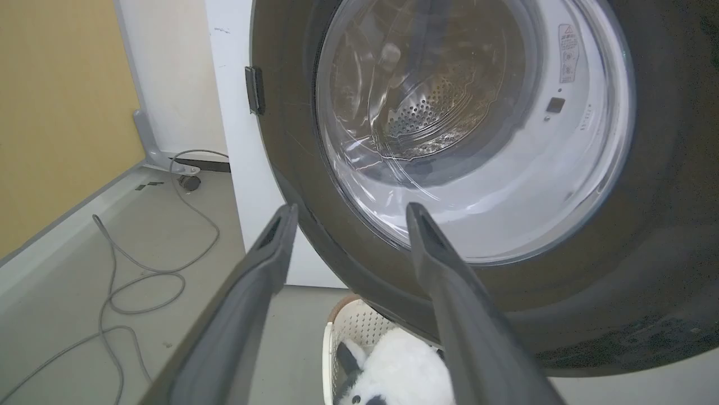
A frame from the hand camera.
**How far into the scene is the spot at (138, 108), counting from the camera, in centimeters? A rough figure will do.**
About 89 centimeters from the camera.

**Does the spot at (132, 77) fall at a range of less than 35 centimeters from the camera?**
No

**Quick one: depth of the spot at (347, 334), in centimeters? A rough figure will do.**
Close to 52 centimeters.

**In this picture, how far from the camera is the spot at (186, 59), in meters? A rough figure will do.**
Roughly 0.85 meters from the viewpoint.

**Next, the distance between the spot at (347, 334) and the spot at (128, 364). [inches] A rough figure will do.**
Somewhere around 16 inches.

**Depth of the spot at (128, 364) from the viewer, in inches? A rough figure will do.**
Depth: 20 inches.

